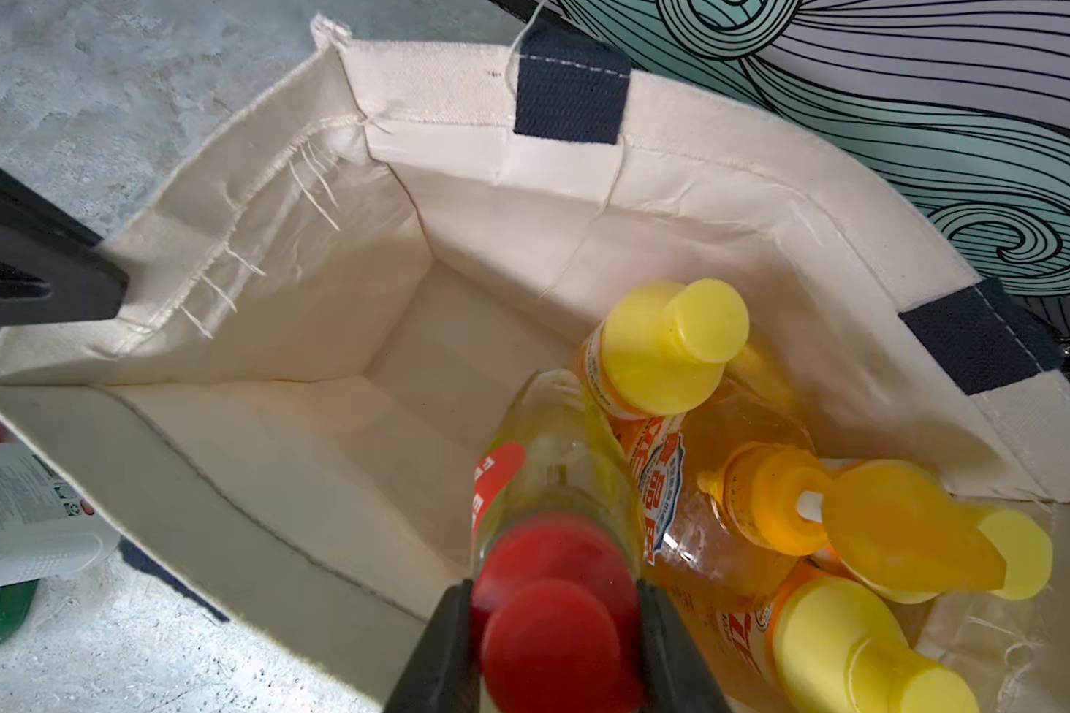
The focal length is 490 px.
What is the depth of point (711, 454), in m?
0.204
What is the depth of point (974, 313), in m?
0.175
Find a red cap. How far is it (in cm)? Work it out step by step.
Position in the image: (555, 605)
Opposite edges: (476, 636), (639, 626)
Apparent span = √((639 − 476)² + (636 − 626)²) = 163 px
True span ≈ 2.7 cm
Depth = focal length × true span / apparent span = 490 × 2.7 / 163 = 8.1 cm
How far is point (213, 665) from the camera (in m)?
0.336
